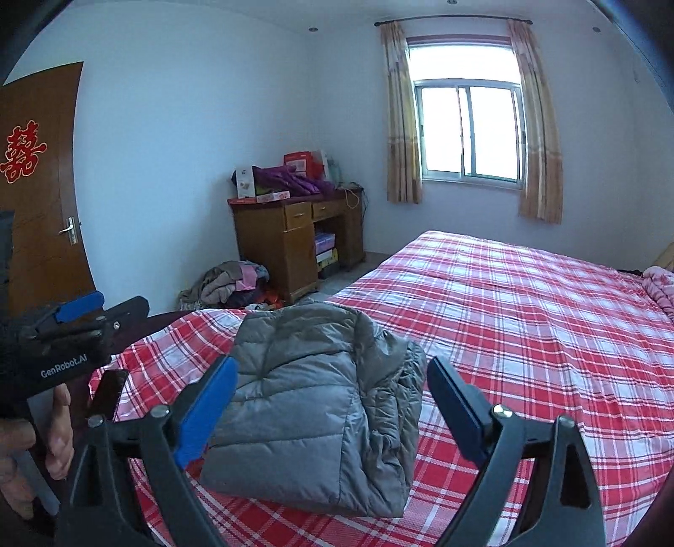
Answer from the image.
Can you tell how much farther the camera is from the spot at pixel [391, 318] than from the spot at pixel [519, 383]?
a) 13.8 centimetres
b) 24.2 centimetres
b
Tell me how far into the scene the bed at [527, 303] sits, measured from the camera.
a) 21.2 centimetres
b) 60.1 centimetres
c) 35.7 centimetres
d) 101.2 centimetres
b
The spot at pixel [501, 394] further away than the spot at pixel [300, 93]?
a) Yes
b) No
b
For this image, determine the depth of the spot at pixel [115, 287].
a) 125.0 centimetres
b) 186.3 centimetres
a
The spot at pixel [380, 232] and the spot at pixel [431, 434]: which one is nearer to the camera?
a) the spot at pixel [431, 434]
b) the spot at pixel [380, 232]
a
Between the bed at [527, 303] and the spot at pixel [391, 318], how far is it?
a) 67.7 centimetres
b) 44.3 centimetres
b
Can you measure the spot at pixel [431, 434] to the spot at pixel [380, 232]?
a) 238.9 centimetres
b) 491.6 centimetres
a
